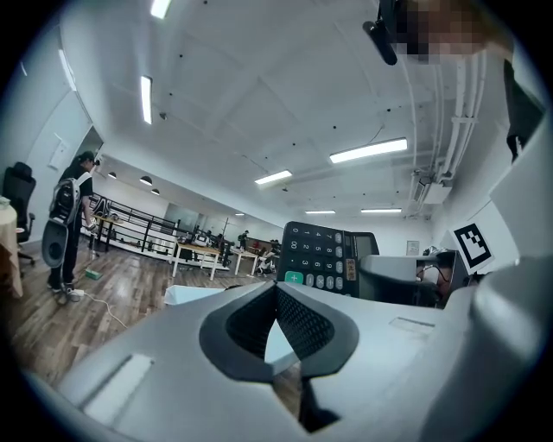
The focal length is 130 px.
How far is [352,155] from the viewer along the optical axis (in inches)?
68.89

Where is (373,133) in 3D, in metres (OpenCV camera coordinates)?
(1.911, -1.683, 1.927)

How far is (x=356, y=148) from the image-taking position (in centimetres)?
162.3

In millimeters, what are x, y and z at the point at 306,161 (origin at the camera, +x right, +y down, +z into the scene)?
(816, -1575, 3316)

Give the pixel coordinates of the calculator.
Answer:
[321, 258]

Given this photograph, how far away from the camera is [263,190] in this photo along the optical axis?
5245mm

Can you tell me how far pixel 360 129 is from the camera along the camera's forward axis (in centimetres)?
198.2

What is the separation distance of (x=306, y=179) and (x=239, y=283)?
144.82 inches

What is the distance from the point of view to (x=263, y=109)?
2144 mm

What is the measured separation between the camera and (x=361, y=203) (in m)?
4.233

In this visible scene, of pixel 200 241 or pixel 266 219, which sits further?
pixel 266 219

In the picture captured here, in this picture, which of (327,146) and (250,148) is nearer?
(327,146)

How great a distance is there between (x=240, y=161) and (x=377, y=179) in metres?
4.122

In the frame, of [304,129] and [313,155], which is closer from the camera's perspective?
[304,129]

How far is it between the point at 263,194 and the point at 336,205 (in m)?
2.957

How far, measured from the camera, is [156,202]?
5.800m

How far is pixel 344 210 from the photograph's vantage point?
4.957 metres

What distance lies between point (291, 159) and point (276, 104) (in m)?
1.547
